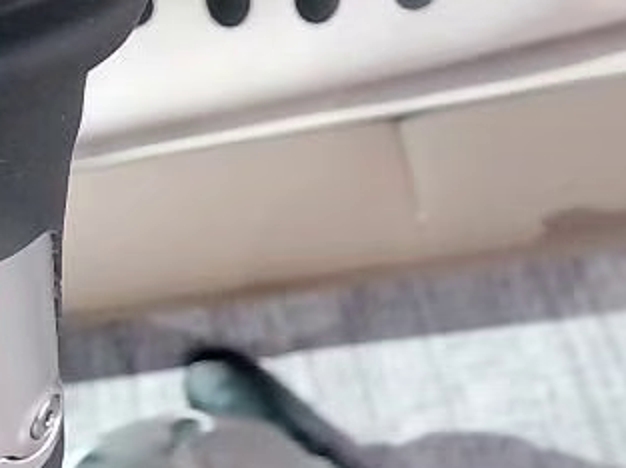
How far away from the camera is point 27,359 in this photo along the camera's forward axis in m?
0.08

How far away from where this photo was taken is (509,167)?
364 millimetres

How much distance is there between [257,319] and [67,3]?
548 mm

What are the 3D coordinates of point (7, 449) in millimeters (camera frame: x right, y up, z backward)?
(-39, -28, -79)

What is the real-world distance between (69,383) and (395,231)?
37.6cm

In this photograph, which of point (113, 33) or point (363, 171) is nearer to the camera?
point (113, 33)

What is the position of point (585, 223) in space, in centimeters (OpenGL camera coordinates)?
(14.9, 0.8, -37.7)

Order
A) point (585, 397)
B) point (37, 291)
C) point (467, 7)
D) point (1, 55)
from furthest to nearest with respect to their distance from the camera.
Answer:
1. point (585, 397)
2. point (467, 7)
3. point (37, 291)
4. point (1, 55)

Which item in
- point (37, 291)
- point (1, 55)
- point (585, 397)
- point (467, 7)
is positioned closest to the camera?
point (1, 55)

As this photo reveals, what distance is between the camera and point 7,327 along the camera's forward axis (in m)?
0.07

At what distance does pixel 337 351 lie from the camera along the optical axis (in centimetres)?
58.7

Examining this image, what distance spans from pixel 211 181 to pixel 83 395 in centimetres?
33.0

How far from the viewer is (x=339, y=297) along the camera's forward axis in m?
0.60

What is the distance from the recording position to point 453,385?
1.903ft

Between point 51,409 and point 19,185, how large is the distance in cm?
3.6

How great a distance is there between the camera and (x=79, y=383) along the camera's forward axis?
0.58 metres

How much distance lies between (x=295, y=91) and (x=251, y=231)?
0.09 meters

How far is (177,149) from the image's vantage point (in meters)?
0.34

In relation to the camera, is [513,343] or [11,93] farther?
[513,343]

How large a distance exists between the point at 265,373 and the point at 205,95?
13.37 inches

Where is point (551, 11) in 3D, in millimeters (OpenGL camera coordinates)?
(111, 106, -308)

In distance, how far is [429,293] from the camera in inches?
23.61

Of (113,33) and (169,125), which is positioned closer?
(113,33)
